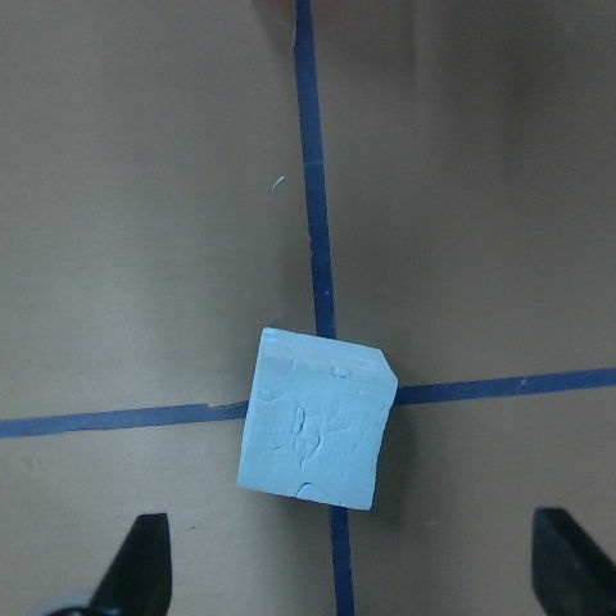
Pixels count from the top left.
(1) what sideways move puts the gripper in line with the top block at pixel (321,397), in mm? No need to be exact.
Solution: left 5 mm
(2) By how much should the gripper move forward to bring its tips level with the top block at pixel (321,397), in mm? No need to be exact.
Solution: 89 mm
